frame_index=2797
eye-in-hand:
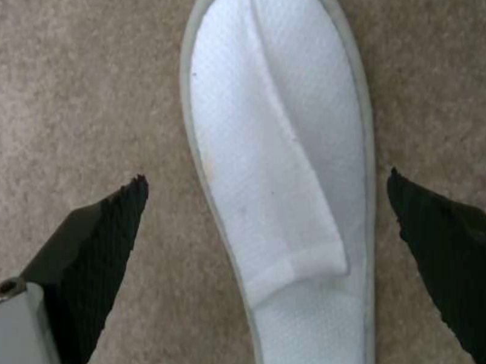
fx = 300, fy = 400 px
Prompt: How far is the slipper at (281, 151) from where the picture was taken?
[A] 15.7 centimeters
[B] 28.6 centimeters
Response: A

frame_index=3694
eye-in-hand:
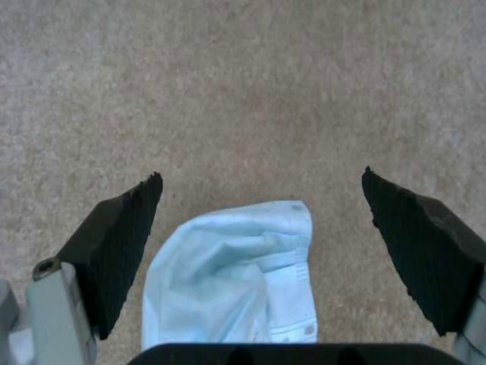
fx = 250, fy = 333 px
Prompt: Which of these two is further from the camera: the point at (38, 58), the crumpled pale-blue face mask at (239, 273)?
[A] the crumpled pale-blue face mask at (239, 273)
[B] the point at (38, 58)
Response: B

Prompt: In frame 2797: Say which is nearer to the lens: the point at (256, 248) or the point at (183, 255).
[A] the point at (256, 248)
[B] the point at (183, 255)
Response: A

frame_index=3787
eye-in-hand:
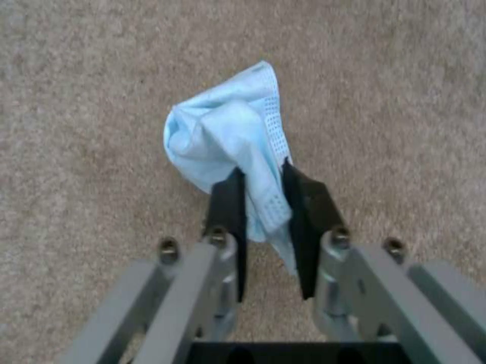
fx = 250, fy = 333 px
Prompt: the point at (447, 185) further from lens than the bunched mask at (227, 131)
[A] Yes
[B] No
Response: A

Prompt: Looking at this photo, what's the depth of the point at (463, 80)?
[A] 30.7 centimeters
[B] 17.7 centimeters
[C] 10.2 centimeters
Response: B

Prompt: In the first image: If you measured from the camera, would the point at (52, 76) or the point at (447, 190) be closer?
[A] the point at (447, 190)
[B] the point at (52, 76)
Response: A

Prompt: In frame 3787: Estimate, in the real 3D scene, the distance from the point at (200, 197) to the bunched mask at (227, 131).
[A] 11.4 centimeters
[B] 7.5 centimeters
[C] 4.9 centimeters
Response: C

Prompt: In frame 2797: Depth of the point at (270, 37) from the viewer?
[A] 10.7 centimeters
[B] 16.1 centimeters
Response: B

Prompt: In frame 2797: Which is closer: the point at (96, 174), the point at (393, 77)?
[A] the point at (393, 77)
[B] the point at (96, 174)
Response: A

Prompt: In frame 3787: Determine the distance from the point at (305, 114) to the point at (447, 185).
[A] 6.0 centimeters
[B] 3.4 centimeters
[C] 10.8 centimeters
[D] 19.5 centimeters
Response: C

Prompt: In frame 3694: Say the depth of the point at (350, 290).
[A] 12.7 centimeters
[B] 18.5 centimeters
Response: B

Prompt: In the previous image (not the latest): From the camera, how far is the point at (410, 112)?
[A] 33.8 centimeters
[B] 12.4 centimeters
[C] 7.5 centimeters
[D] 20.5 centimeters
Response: D

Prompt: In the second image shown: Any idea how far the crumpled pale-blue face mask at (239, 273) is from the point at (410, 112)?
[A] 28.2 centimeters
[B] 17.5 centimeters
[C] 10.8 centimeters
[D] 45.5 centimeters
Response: B

